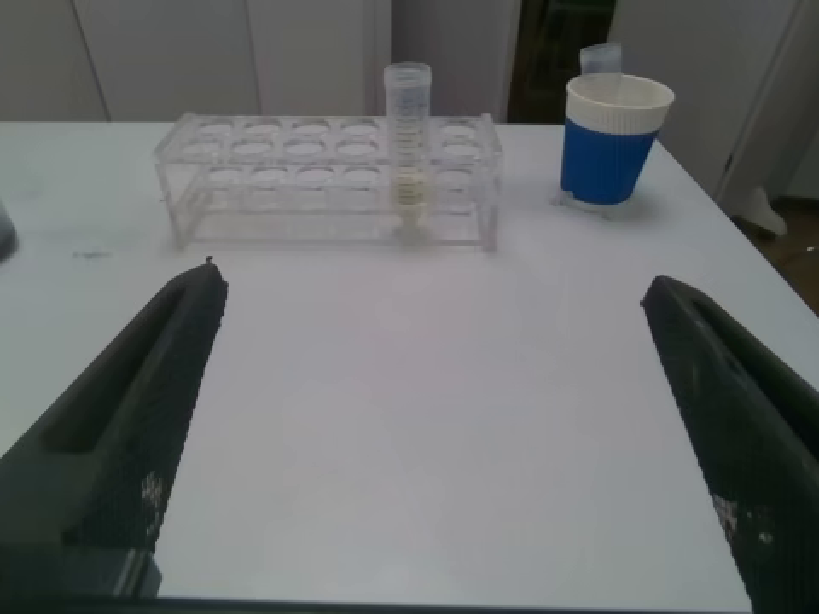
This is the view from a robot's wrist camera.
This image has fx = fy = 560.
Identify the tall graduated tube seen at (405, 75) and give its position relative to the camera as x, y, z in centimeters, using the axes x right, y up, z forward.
[1.1, 15.5, 35.9]
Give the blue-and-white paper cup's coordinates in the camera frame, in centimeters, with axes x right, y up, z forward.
[16.9, 10.4, 43.6]
